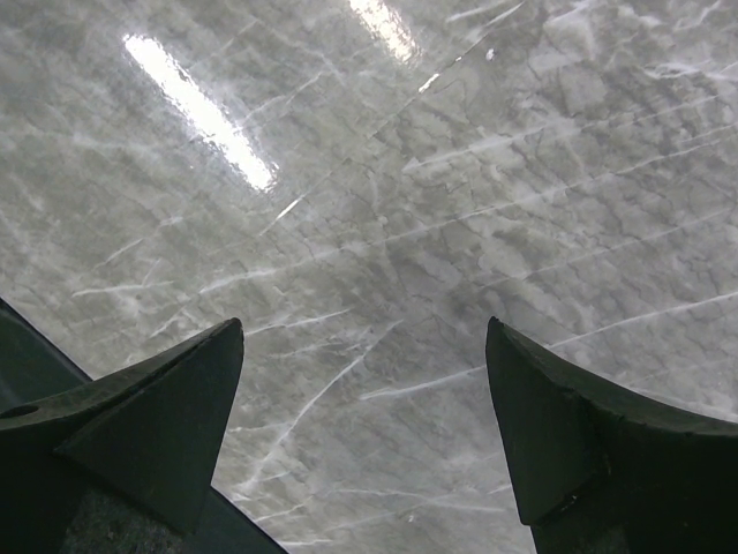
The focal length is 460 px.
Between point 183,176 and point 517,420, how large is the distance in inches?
6.96

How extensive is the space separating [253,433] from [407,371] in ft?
0.303

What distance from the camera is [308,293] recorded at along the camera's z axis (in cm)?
22.3

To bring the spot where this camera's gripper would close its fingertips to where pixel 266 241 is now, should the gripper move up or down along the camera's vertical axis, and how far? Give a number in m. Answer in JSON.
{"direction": "up", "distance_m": 0.034}

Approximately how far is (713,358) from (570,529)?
19.8 cm

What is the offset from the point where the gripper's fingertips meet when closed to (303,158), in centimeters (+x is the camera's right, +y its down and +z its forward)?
(-2.8, -7.1, 5.6)

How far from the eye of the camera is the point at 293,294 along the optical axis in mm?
223

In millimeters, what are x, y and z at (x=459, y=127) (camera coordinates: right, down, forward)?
(36, -65, 199)

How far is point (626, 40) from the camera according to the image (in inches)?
7.38

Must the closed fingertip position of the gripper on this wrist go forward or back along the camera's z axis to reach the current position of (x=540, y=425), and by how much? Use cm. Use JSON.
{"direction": "back", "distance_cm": 5.2}

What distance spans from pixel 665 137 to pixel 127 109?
0.785 ft

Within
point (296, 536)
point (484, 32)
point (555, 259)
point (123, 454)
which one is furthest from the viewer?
point (296, 536)

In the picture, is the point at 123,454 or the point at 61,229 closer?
the point at 123,454

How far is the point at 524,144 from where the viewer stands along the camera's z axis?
20.0 centimetres

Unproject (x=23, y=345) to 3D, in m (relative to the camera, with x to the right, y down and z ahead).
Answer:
(-0.185, 0.037, 0.234)

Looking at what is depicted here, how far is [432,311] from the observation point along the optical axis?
0.734ft

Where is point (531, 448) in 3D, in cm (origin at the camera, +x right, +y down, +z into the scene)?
(3.5, 4.0, 10.3)

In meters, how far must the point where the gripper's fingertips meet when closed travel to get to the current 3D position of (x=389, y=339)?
0.082

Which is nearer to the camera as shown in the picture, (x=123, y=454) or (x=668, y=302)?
(x=123, y=454)

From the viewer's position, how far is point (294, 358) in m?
0.233

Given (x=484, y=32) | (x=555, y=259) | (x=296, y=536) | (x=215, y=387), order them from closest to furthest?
(x=215, y=387) → (x=484, y=32) → (x=555, y=259) → (x=296, y=536)

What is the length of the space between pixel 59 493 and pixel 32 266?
0.205 m

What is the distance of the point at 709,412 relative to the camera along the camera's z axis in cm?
23.6

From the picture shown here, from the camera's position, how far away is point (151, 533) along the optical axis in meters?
0.091

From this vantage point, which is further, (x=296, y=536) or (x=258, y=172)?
(x=296, y=536)

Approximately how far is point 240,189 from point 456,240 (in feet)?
0.338

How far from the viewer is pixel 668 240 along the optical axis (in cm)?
21.1
